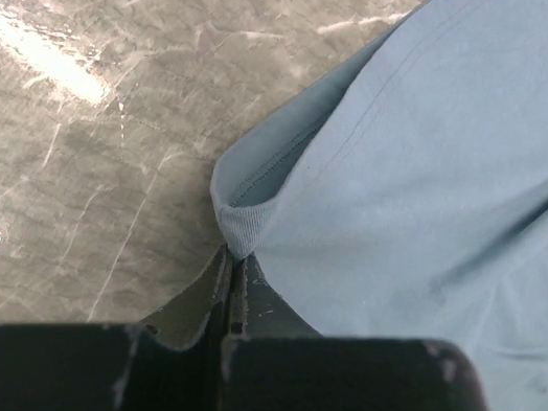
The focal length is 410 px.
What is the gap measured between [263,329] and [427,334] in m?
0.265

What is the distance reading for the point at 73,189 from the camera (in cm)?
18.1

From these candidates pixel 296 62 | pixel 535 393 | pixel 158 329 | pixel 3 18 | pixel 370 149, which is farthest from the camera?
pixel 535 393

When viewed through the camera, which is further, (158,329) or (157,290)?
(157,290)

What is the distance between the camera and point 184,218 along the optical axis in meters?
0.207

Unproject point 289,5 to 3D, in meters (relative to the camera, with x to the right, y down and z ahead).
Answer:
(0.008, -0.105, 0.216)

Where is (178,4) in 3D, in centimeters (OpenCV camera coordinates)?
(-4.5, -9.4, 18.9)

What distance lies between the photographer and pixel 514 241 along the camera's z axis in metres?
0.334

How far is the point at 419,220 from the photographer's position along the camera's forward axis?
0.279 metres

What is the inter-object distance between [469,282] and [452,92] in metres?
0.142

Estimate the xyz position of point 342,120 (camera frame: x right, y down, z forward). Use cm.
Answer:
(3.9, -4.9, 24.0)

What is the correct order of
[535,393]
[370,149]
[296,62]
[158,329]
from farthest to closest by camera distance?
[535,393], [370,149], [296,62], [158,329]

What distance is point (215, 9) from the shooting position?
198 millimetres

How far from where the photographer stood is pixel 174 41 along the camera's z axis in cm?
19.1

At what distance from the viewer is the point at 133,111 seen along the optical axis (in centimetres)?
18.7

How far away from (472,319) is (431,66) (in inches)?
7.74

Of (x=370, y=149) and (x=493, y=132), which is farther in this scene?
(x=493, y=132)

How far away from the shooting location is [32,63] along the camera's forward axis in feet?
0.543

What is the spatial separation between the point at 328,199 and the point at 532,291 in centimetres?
23.7

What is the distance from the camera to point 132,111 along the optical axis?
0.187 metres

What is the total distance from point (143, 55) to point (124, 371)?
0.587ft

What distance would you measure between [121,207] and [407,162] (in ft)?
0.587

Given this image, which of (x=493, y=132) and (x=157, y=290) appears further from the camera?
(x=493, y=132)
